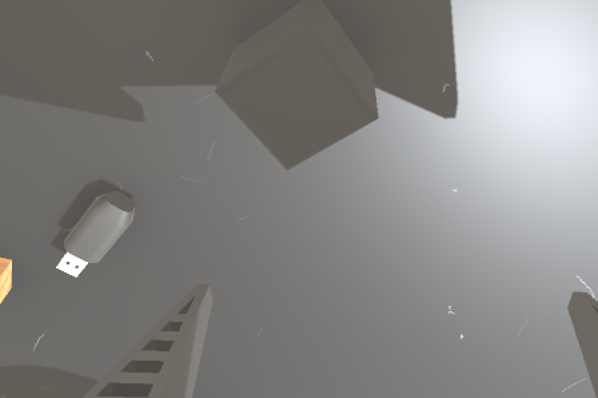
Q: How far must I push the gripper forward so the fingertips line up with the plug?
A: Approx. 1.6 inches
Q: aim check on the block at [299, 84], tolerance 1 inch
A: No
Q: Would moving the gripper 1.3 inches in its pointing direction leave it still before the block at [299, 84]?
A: No
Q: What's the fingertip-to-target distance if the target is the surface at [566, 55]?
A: Approx. 3.4 inches
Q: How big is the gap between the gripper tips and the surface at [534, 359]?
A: Approx. 5.6 inches
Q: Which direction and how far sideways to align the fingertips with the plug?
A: Left by 3.8 inches
